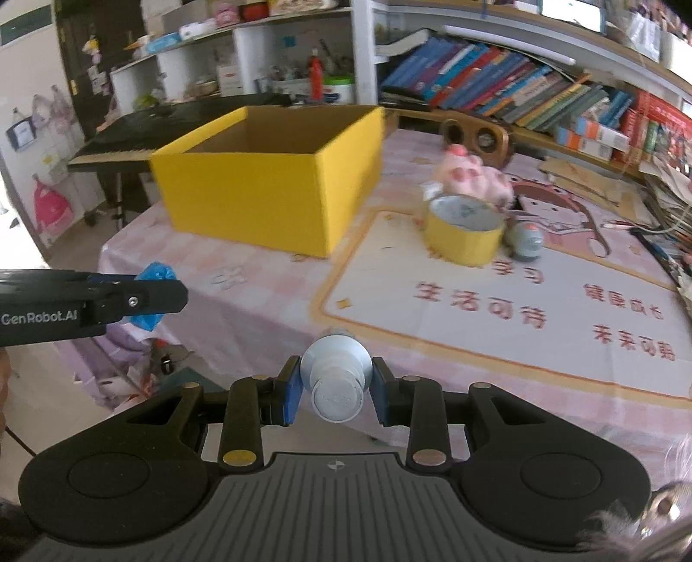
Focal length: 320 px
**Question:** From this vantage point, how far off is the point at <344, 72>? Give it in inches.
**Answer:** 31.3 inches

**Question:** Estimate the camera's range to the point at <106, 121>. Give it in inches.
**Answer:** 57.7 inches

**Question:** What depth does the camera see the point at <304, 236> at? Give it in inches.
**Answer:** 13.1 inches

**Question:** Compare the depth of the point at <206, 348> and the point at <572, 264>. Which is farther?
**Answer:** the point at <206, 348>

